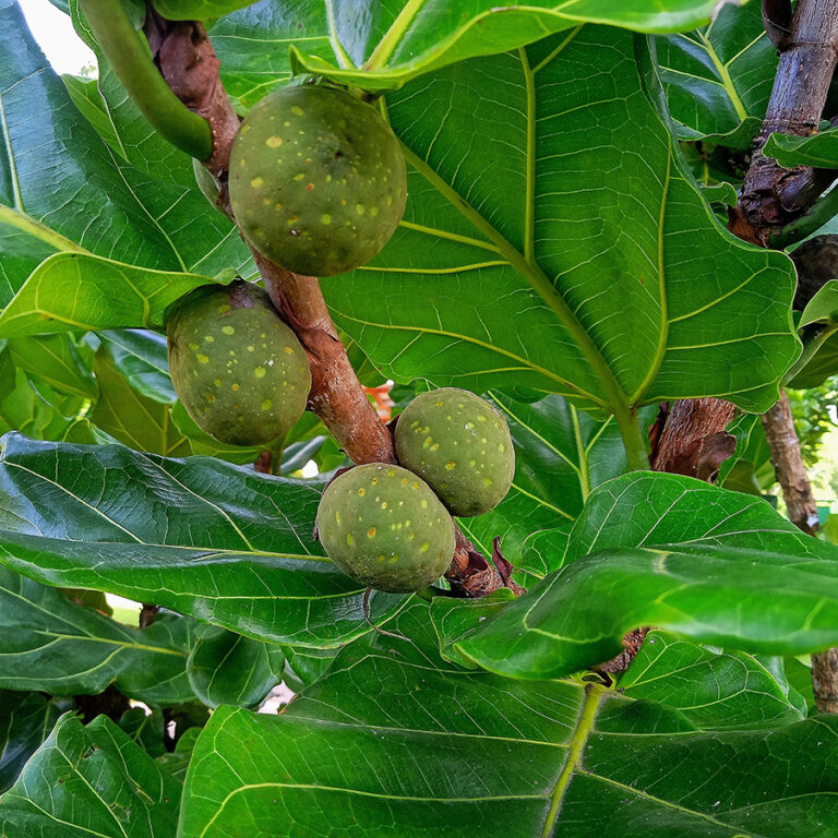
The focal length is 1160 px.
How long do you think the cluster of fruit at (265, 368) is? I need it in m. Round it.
I'd put the cluster of fruit at (265, 368) at 0.13 m.
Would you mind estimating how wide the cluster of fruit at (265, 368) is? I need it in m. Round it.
Somewhere near 0.08 m.
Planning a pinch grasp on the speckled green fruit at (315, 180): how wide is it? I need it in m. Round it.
About 0.04 m.
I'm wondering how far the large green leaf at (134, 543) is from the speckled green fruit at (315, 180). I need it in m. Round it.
Around 0.17 m.
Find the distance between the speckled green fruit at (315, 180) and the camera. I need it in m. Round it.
Its depth is about 0.27 m.
